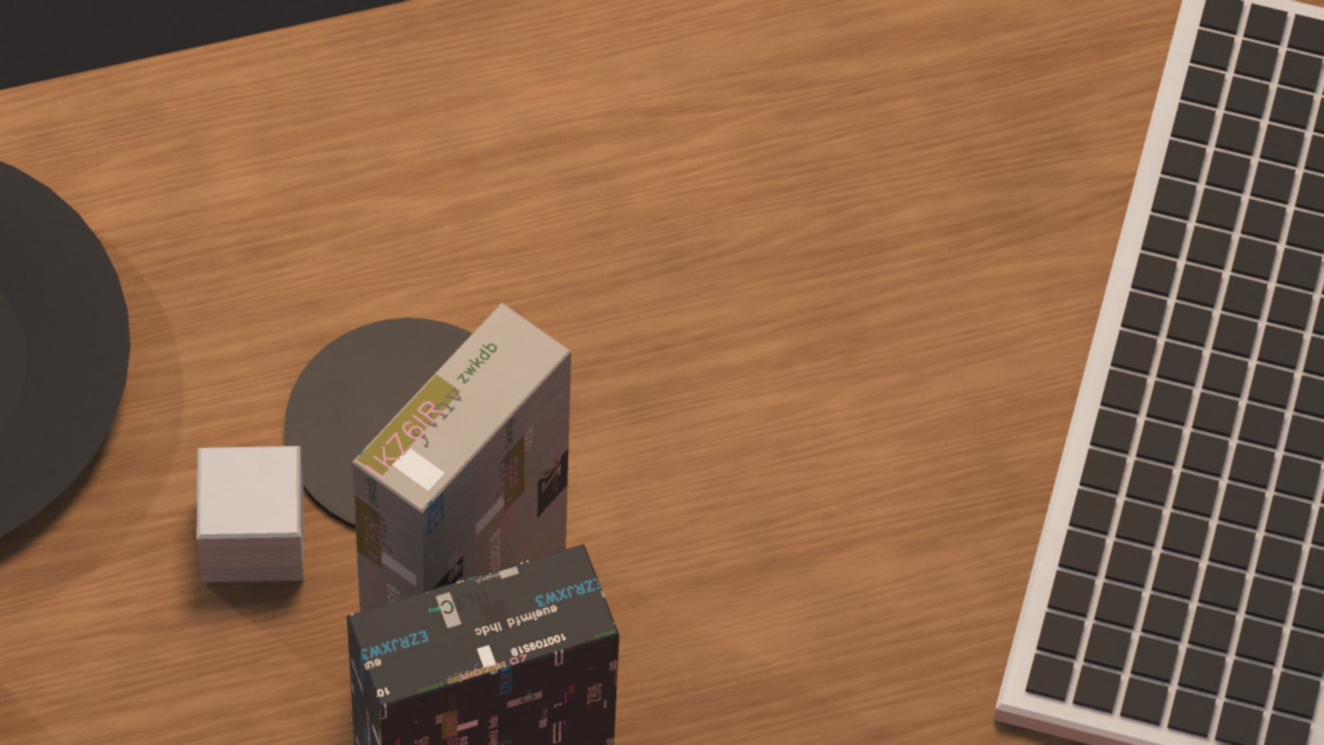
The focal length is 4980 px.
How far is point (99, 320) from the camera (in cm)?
201.7
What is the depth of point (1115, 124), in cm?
209.4
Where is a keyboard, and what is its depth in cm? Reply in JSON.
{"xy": [1198, 421], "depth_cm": 200.6}
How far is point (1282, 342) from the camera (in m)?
2.025
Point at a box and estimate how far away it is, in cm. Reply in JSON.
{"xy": [468, 467], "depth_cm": 181.7}
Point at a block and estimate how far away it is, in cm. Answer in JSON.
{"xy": [250, 513], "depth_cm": 194.7}
